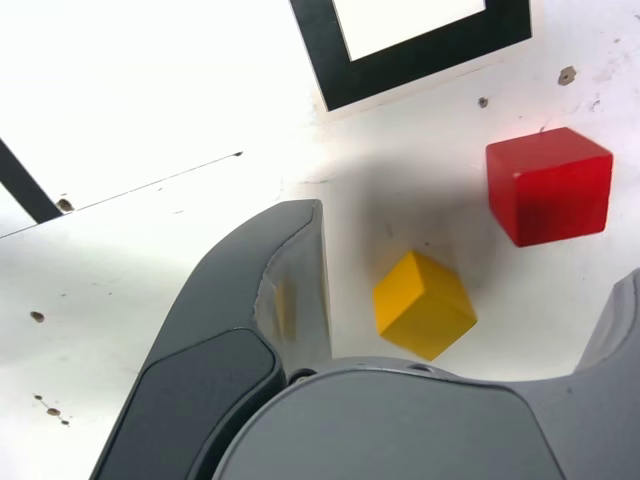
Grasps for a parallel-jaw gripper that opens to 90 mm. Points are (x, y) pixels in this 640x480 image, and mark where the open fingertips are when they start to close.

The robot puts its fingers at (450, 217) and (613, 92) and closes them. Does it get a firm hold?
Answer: Yes

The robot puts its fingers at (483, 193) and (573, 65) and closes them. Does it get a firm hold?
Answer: No

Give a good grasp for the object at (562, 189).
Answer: [[483, 245], [593, 91]]

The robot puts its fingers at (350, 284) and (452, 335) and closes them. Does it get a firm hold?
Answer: Yes

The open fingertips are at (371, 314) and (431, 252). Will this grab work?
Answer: Yes

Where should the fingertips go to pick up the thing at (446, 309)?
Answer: [[365, 261], [478, 315]]

